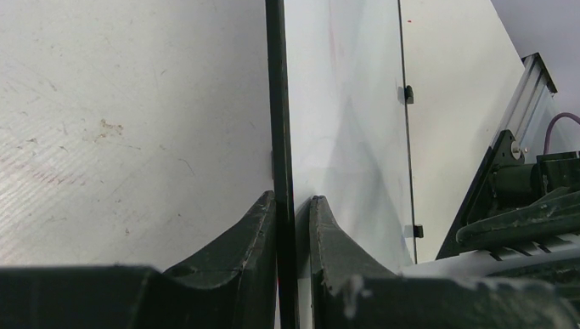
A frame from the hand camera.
The point at [92, 227] further away than the point at [288, 136]?
=> Yep
how far away is the point at [312, 195] from the camera in this shot
(Unit: m) Leave out the unit.
=> 0.152
Find the depth of the point at [50, 10]. (Unit: m) Leave out the unit.
=> 0.253
